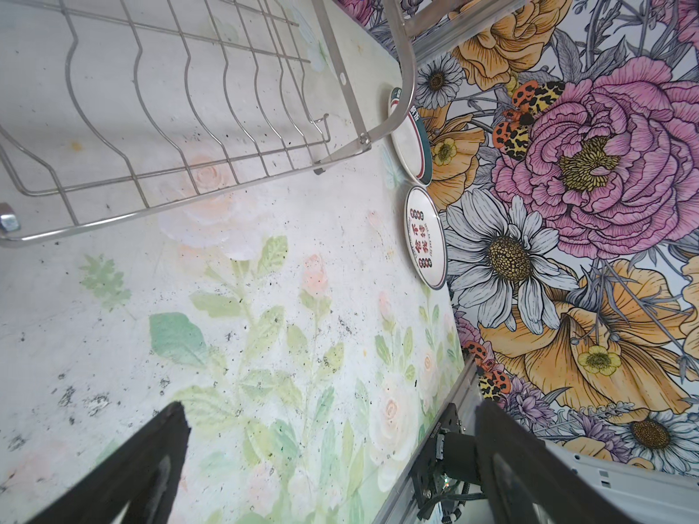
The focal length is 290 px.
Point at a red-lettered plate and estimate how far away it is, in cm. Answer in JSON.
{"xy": [426, 244], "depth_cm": 63.0}
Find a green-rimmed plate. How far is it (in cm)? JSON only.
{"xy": [411, 135], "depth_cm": 67.8}
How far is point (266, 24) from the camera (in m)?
0.355
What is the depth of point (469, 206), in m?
0.740
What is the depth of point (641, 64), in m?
0.537
